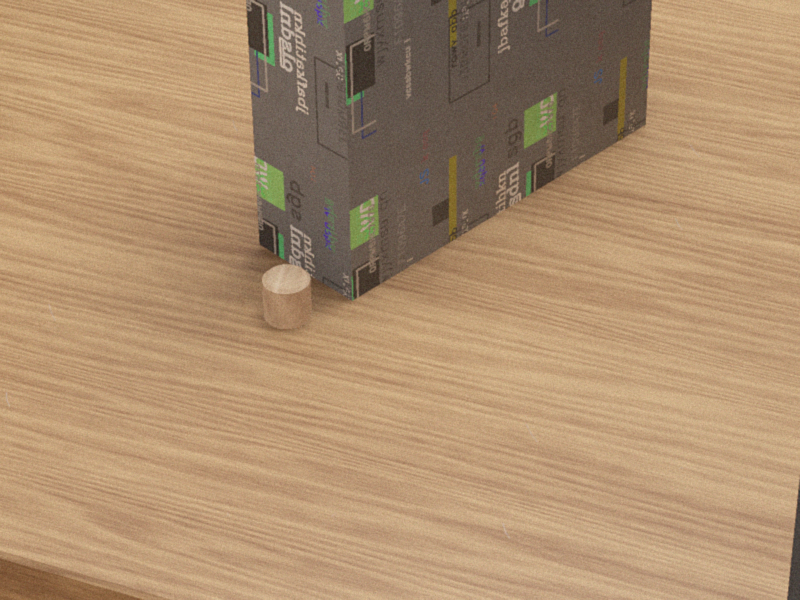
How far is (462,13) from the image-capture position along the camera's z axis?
44.35 inches

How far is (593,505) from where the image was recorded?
1051mm

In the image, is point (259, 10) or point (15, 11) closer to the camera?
point (259, 10)

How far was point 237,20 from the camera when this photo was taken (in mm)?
1350

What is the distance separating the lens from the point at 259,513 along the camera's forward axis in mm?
1049

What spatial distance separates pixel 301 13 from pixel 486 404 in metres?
0.18

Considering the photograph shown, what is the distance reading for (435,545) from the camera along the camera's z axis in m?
1.03

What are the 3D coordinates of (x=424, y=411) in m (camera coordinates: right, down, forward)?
(0.010, 0.046, 1.099)

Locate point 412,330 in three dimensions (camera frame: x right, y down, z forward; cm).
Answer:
(0.5, 1.3, 114.2)

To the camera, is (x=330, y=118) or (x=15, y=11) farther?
(x=15, y=11)

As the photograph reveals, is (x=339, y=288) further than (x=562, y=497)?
Yes

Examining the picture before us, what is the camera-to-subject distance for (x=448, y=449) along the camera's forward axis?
1079 millimetres

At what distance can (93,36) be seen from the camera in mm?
1339

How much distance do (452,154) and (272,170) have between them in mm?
79

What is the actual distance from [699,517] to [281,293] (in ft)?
0.69

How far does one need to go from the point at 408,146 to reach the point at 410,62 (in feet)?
0.14

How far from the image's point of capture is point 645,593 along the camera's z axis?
39.77 inches

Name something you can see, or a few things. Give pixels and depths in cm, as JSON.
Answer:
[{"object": "cylinder", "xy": [287, 296], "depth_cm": 113.1}]
